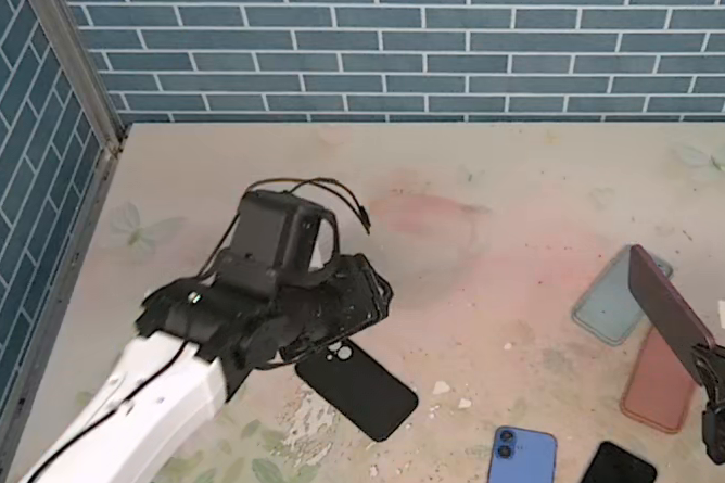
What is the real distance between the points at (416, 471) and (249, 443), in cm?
19.6
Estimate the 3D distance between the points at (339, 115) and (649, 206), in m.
0.49
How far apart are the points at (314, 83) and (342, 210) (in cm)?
59.5
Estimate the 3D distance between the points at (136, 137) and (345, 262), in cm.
67.7
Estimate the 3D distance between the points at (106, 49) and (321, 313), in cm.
69.0
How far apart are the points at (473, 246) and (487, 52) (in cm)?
28.5
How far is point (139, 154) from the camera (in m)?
1.23
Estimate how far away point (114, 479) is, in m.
0.46
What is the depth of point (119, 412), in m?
0.49
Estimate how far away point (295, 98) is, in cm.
123.1
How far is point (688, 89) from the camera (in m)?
1.22
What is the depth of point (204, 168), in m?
1.22
